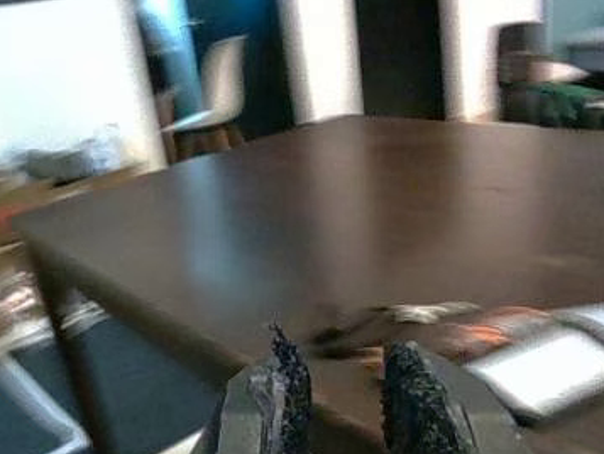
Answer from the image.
depth of the spot at pixel <401, 365>
Give it in cm. Round it.
=> 10
Pick the nearer of the spot at pixel <281, 163> and the spot at pixel <464, 298>.
=> spot at pixel <464, 298>
Tell me the distance from the viewpoint to the spot at pixel <159, 215>. Give it in cm. Round it.
=> 83
what depth is the spot at pixel <406, 171> at
Give it in cm. Round it.
=> 85
What's the range from the camera to the spot at pixel <359, 305> in cm? Round it.
=> 49
Say whether the spot at pixel <462, 304> is located less than 60 cm from the camera that shot this.
=> Yes.
